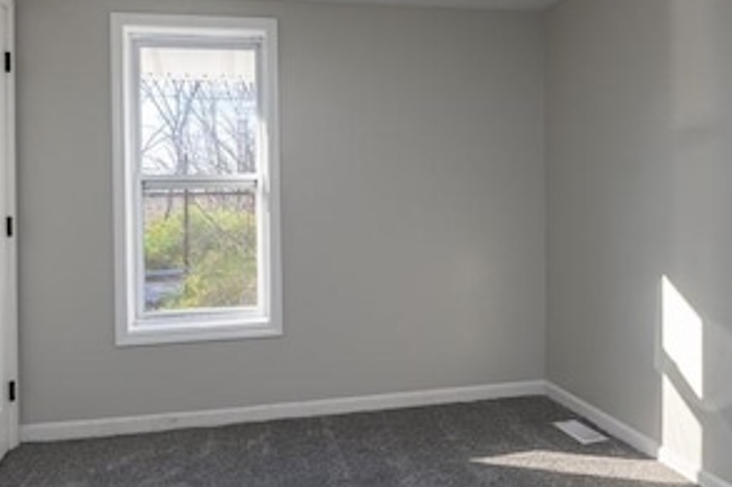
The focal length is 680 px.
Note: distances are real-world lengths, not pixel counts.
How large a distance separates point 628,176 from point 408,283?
1.39 metres

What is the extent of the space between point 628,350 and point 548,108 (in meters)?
1.53

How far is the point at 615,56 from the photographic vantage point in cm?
331

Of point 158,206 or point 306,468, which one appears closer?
point 306,468

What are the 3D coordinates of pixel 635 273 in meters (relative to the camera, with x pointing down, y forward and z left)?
(0.14, 3.24, -1.30)

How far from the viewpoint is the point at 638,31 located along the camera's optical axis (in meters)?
3.11

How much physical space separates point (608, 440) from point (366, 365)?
136 cm

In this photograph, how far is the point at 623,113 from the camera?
3267 millimetres

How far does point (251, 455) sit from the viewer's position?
11.0ft

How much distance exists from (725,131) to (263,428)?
2.66 metres

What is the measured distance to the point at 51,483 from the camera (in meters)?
3.07

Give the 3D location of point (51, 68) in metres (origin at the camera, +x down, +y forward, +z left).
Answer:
(-0.91, 3.49, 1.63)

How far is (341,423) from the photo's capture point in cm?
376

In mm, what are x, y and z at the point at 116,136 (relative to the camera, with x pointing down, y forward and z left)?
(-577, 3576, 1317)

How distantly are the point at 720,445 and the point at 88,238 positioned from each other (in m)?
3.13

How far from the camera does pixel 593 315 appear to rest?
12.0 feet

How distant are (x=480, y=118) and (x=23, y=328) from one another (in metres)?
2.77

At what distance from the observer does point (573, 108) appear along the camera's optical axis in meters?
3.75

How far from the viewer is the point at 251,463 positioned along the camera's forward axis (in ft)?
10.7

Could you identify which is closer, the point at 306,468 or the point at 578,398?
the point at 306,468

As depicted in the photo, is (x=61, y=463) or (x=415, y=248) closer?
(x=61, y=463)
